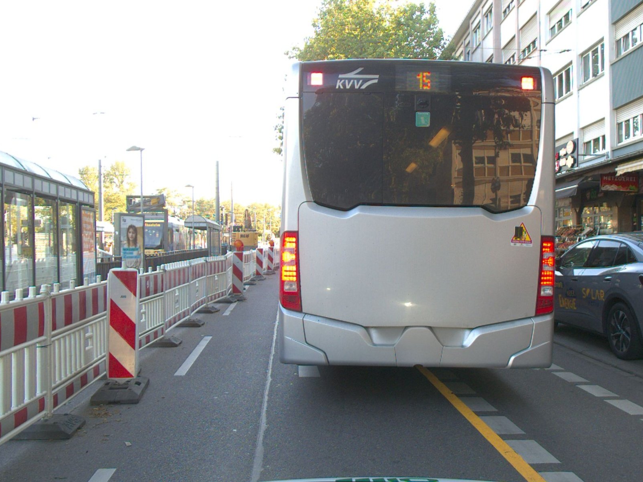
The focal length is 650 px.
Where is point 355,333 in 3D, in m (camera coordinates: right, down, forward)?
(0.30, 0.78, 5.70)

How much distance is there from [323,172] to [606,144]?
1936 cm

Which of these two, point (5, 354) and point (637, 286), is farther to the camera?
point (637, 286)

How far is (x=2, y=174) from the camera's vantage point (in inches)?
426

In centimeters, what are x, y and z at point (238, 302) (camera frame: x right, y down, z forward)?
(-203, 144, 1605)

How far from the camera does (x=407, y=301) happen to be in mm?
5646

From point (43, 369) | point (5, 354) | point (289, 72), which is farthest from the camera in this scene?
point (289, 72)

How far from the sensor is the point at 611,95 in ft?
71.8

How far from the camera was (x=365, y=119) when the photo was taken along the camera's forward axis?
574cm

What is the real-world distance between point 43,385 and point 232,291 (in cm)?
1133

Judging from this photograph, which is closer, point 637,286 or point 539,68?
point 539,68

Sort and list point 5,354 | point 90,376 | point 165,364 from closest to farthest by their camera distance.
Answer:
1. point 5,354
2. point 90,376
3. point 165,364

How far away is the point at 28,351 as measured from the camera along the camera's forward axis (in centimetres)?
482

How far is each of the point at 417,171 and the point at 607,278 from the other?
452 centimetres

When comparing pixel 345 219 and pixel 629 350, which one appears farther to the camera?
pixel 629 350

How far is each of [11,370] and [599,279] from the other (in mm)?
7535

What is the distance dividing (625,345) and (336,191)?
4.91m

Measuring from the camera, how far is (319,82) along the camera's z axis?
5.81 metres

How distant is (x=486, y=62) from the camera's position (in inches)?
227

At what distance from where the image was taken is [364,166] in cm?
568

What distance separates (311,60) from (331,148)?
0.79 meters

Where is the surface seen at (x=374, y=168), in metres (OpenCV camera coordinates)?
(0.47, -0.61, 5.73)

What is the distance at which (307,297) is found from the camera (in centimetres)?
573
